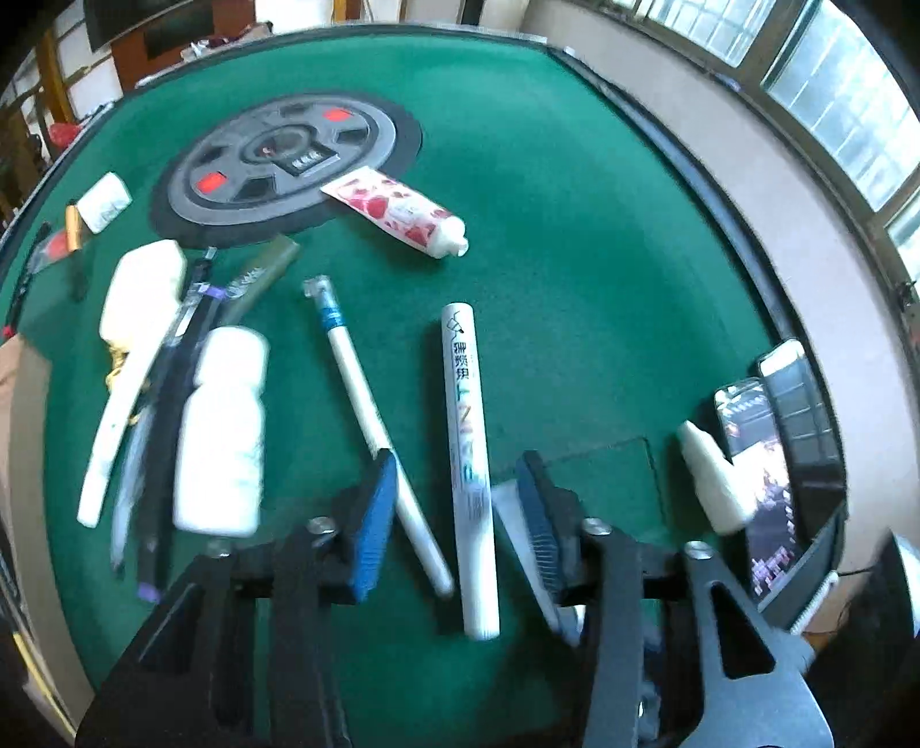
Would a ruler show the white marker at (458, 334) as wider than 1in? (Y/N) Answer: N
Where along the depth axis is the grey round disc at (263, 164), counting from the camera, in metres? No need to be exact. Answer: In this image, the depth of the grey round disc at (263, 164) is roughly 0.20m.
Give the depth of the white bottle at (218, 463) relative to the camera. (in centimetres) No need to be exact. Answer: From the viewpoint of this photo, the white bottle at (218, 463) is 10cm away.
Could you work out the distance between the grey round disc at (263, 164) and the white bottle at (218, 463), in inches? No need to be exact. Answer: The 3D distance between the grey round disc at (263, 164) and the white bottle at (218, 463) comes to 9in.
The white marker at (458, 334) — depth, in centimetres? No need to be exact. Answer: In this image, the depth of the white marker at (458, 334) is roughly 16cm.
